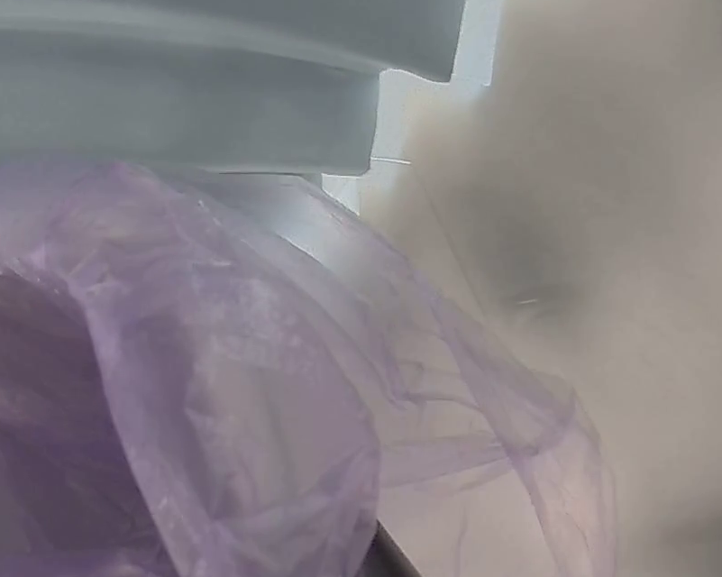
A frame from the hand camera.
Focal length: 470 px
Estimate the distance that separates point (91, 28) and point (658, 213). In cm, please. 60.5 cm.
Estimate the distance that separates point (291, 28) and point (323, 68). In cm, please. 19.5 cm.
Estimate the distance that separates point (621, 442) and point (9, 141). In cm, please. 73.0 cm.
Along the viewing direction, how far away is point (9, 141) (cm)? 38.8 cm.
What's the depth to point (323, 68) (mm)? 588 mm.
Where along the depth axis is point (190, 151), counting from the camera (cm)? 51.6 cm.
